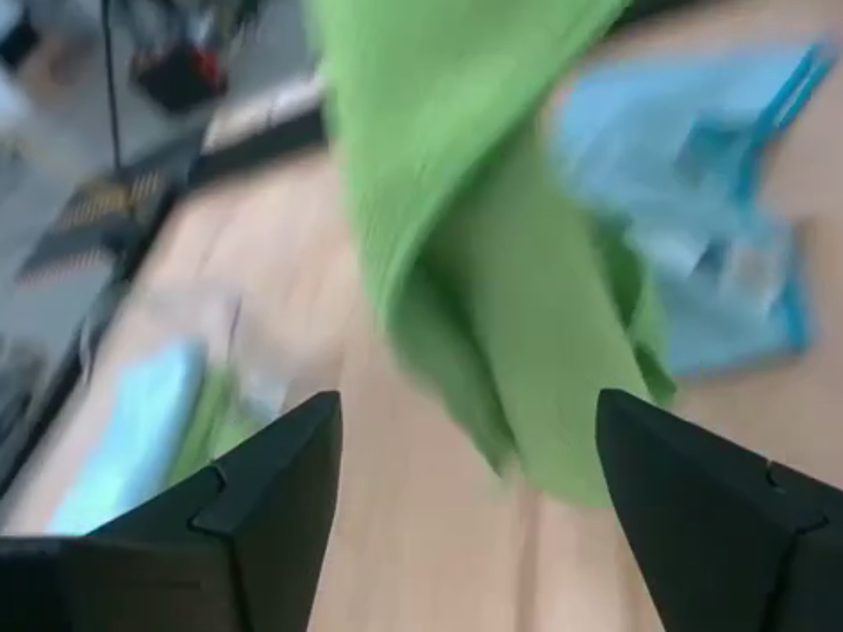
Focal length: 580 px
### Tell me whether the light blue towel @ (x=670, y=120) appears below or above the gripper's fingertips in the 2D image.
above

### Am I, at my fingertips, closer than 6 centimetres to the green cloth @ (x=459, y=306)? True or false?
true

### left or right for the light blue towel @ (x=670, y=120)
right

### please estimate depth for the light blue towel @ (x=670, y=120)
36.5 centimetres

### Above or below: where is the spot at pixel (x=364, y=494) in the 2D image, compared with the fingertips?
below

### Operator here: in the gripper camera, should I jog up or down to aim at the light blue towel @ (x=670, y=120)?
up

